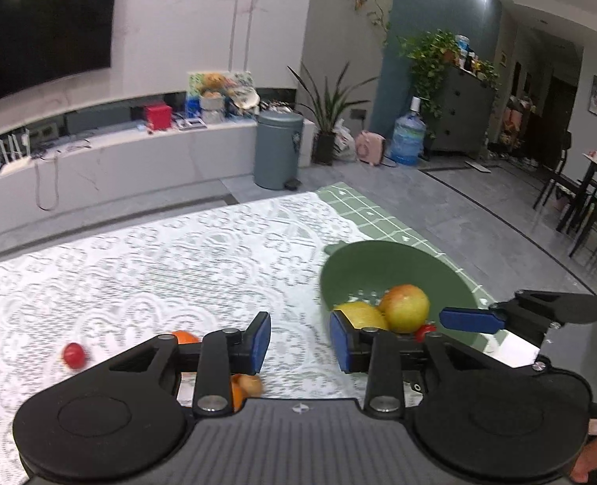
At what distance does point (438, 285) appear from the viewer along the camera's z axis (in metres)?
0.36

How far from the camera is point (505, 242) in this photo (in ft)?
4.79

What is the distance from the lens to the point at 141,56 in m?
1.20

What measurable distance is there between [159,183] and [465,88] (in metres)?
2.76

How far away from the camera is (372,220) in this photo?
59.8cm

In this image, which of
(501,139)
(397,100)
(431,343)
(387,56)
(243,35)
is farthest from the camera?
(501,139)

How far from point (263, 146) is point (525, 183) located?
127.72 inches

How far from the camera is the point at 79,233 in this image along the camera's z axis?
1.10m

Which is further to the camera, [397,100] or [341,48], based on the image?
[397,100]

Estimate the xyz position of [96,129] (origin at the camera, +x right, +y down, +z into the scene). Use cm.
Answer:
(-118.8, -67.3, 133.0)

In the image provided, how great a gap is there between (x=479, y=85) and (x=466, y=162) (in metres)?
0.90

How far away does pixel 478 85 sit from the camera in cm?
229.9

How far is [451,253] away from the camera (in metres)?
1.29

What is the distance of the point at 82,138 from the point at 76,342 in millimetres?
1547

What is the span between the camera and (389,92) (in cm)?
221.3

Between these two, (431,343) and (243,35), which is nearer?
(431,343)

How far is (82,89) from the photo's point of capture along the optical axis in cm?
110.5

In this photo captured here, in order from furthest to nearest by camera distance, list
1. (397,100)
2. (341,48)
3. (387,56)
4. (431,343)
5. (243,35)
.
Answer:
(397,100)
(387,56)
(341,48)
(243,35)
(431,343)

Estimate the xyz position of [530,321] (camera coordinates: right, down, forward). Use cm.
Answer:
(14.9, 5.0, 14.0)

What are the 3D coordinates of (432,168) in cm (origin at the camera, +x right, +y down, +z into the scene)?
(117.5, -65.6, 234.1)

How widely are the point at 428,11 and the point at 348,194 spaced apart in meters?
2.53

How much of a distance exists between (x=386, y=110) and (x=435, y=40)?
33.47 inches

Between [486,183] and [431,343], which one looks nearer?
[431,343]
